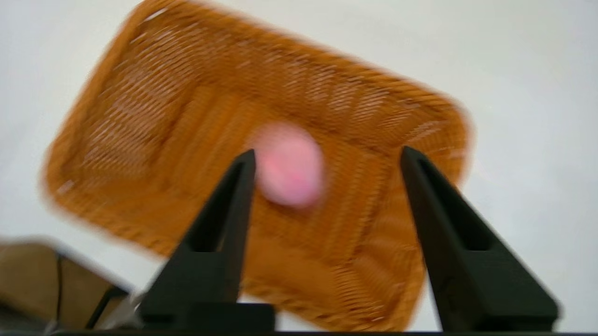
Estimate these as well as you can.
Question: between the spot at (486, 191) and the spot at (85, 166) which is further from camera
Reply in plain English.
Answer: Out of the spot at (486, 191) and the spot at (85, 166), the one further from the camera is the spot at (486, 191).

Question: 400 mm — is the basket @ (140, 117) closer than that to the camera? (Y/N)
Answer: Y

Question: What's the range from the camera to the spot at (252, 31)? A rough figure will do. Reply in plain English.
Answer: The z-distance from the camera to the spot at (252, 31) is 250 mm.

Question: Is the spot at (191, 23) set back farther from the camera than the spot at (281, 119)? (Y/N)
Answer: N

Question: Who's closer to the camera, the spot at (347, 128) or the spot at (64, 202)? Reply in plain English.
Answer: Looking at the spot at (347, 128) and the spot at (64, 202), what sits nearer the lens is the spot at (64, 202).

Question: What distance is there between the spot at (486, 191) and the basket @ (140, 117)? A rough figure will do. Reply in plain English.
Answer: Measured point to point, the spot at (486, 191) and the basket @ (140, 117) are 350 mm apart.

